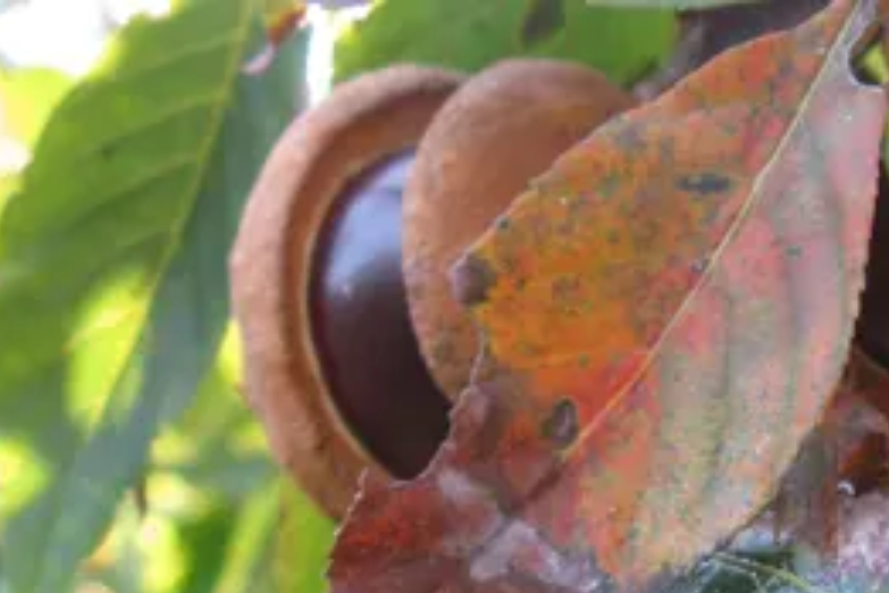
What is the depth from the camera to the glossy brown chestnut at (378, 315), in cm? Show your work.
Edge pixels: (362, 174), (407, 478)
Real size parallel to the image plane ≈ 2.8 cm
Apparent size = √((407 − 362)² + (478 − 174)²) = 307 px
Focal length ≈ 3730 px
Depth = focal length × real size / apparent size = 3730 × 2.8 / 307 = 34.0 cm
